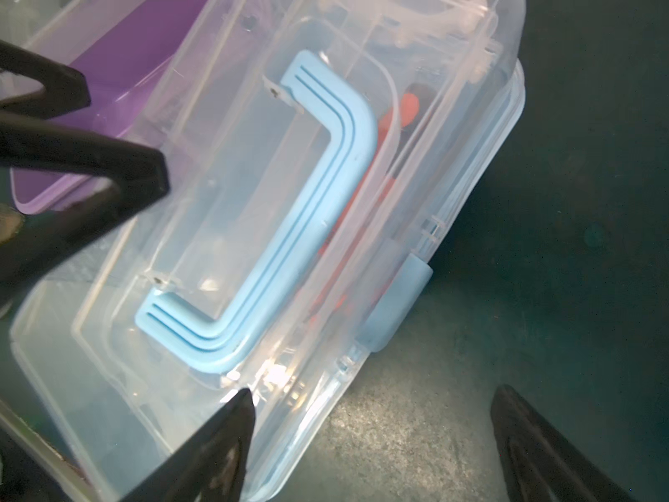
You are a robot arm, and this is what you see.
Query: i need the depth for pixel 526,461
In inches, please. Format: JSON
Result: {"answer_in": 2.8}
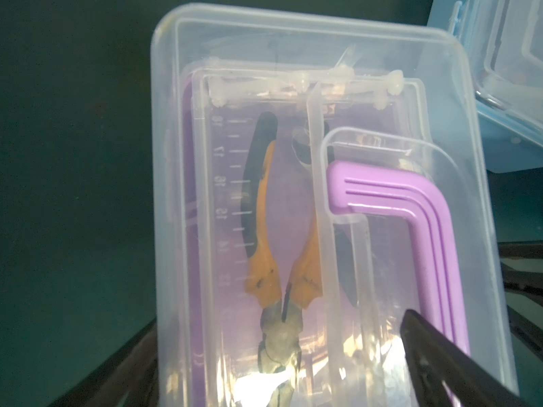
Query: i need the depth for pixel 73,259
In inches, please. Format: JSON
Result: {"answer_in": 7.2}
